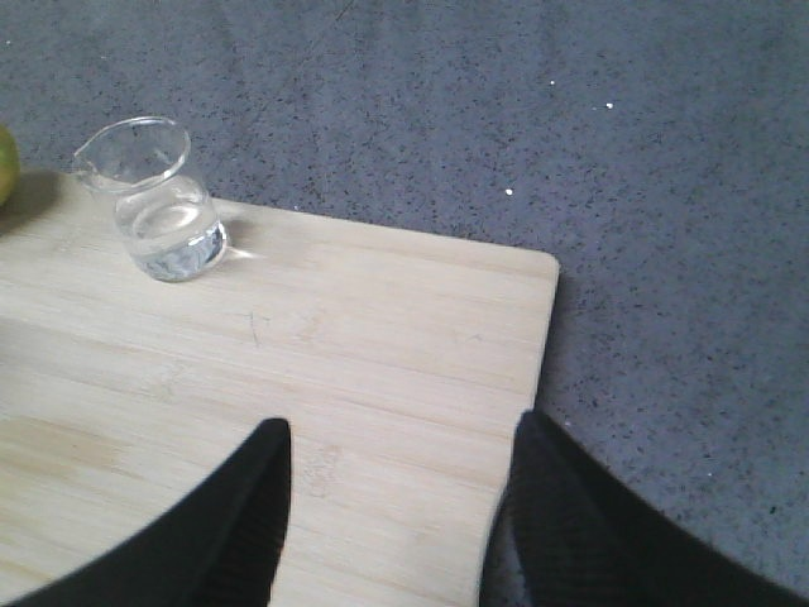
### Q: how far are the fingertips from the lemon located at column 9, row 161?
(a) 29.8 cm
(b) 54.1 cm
(a) 29.8 cm

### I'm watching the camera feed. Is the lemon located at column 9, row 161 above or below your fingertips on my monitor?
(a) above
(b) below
(a) above

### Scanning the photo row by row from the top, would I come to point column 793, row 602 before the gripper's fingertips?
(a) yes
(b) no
(b) no

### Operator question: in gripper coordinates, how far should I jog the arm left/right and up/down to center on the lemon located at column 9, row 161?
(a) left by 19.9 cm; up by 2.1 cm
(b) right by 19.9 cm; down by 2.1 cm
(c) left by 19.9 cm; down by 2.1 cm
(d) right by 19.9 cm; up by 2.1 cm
(a) left by 19.9 cm; up by 2.1 cm

